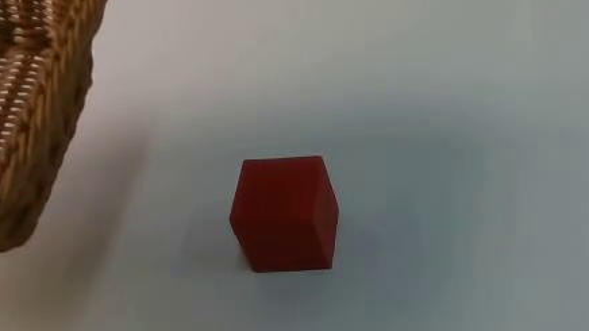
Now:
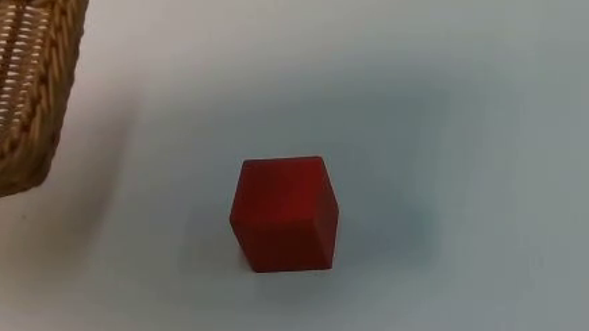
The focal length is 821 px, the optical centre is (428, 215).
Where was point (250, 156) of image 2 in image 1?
[251, 157]
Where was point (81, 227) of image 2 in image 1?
[81, 227]
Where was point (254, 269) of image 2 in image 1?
[254, 269]
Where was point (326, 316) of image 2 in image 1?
[326, 316]
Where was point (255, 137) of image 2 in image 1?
[256, 136]
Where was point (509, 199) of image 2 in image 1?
[510, 198]
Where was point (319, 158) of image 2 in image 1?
[319, 158]
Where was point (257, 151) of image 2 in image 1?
[257, 151]
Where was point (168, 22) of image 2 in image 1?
[168, 22]
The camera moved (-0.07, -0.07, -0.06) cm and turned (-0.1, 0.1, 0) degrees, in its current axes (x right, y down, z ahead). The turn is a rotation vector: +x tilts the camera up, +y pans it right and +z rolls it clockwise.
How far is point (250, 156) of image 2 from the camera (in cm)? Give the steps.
Same point in image 1: (251, 157)
Lens distortion: small
Corrected for the turn = (251, 157) rotated by (0.1, -0.1, 0) degrees = (249, 156)
Disparity in x = 249 - 250 = -1 px, too small to triangulate
Depth ≈ 57.7 cm
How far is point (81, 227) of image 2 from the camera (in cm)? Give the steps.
Same point in image 1: (81, 227)
Lens distortion: small
Corrected for the turn = (81, 227) rotated by (0.1, -0.1, 0) degrees = (79, 226)
Disparity in x = 79 - 81 = -2 px, too small to triangulate
Depth ≈ 55.3 cm
